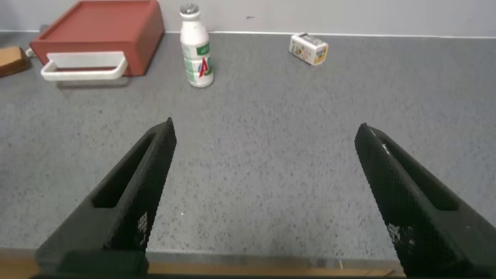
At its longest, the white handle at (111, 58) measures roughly 16 cm.
